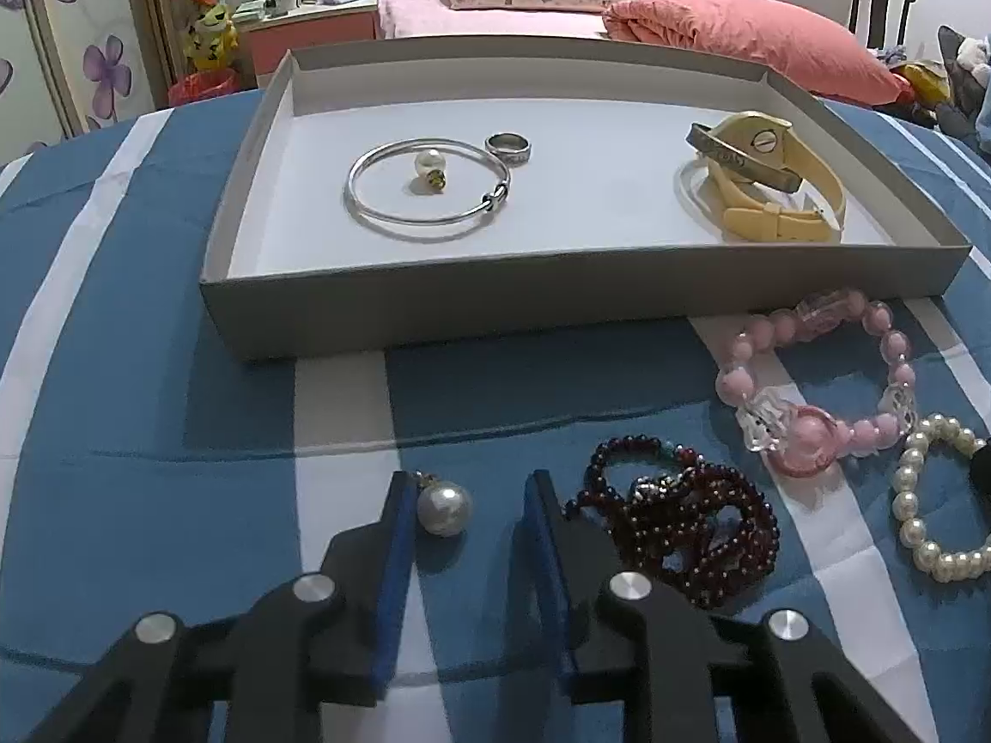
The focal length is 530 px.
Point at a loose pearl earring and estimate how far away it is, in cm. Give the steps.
Location: (444, 510)
Opposite edges: (443, 481), (443, 538)
Size in pixels = 538 − 481 = 57 px
True size ≈ 1.4 cm
Depth = focal length × true size / size in pixels = 530 × 1.4 / 57 = 13.0 cm
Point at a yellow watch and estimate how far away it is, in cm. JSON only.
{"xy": [774, 223], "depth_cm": 18.5}
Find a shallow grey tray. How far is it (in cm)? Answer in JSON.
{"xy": [560, 315], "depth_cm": 16.0}
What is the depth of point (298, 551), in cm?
12.0
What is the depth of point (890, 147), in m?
0.320
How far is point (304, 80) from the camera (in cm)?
26.4
